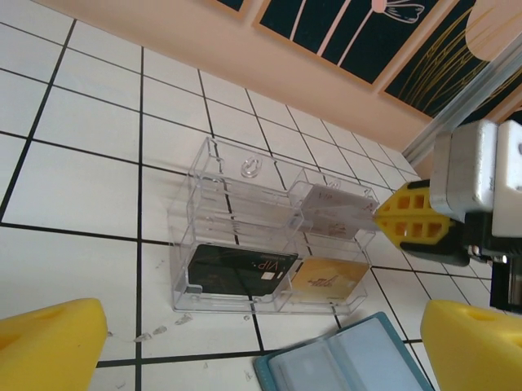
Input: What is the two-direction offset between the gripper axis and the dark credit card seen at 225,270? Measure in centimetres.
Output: The in-plane displacement from the gripper axis to the dark credit card seen at 225,270 amounts to 3.0 centimetres to the left and 9.9 centimetres down.
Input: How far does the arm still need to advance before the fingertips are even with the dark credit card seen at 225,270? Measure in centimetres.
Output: 14.1 centimetres more.
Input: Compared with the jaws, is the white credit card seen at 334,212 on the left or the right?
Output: Right, no doubt.
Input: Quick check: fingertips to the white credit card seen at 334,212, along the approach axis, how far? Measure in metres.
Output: About 0.218 metres.
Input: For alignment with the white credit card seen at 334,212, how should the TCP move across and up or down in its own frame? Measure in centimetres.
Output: Move 7.4 centimetres to the right and 8.7 centimetres down.
